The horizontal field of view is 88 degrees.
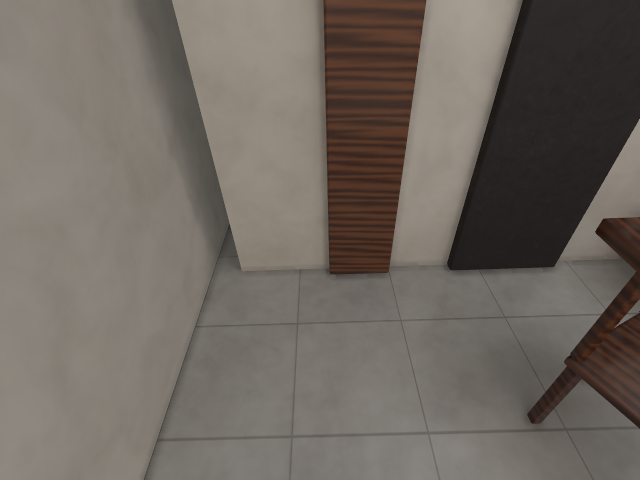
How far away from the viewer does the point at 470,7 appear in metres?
1.34

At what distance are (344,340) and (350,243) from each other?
1.891 ft

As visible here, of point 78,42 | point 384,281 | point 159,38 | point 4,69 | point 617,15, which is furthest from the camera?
point 384,281

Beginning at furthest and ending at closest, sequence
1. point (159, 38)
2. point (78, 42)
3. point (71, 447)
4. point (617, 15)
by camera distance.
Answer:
point (159, 38)
point (617, 15)
point (78, 42)
point (71, 447)

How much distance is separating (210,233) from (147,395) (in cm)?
110.2

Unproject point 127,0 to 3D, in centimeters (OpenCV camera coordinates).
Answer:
(-79.0, -98.2, 135.4)

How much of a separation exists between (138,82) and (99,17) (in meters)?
0.27

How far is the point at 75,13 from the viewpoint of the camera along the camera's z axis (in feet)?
3.48

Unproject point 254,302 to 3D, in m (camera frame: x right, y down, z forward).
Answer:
(-0.408, 0.389, 2.057)

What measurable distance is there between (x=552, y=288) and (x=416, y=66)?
1610 millimetres

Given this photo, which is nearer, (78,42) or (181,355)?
(78,42)

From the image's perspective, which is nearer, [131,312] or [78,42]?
[78,42]

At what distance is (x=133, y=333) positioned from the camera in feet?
4.32

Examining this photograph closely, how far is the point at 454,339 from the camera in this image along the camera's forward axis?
180.7cm

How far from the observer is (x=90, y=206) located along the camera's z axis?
3.604ft

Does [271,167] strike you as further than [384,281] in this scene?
No

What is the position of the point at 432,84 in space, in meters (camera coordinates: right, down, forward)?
(0.519, -0.717, 1.523)

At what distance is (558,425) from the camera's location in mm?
1457

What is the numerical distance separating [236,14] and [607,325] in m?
1.75

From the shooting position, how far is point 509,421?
4.843 ft

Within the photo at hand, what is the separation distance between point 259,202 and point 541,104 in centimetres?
148.5

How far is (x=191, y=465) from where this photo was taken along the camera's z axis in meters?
1.39

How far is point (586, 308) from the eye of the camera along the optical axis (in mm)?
1936
